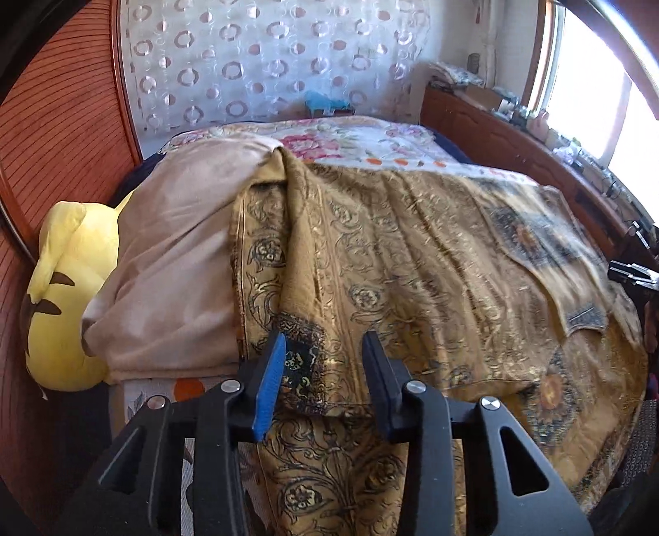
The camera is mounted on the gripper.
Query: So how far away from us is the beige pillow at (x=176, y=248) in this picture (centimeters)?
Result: about 14.0cm
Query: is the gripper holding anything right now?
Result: No, the jaws look open and empty.
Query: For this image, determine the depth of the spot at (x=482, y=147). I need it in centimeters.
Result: about 133.6cm
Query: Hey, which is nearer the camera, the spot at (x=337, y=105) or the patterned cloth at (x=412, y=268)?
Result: the patterned cloth at (x=412, y=268)
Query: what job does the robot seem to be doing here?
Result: Probably folding or arranging fabric on a bed.
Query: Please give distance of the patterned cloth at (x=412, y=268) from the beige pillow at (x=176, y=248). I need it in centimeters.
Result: about 16.2cm
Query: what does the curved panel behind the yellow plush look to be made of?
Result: It looks like reddish-brown wood with a slatted or grooved surface.
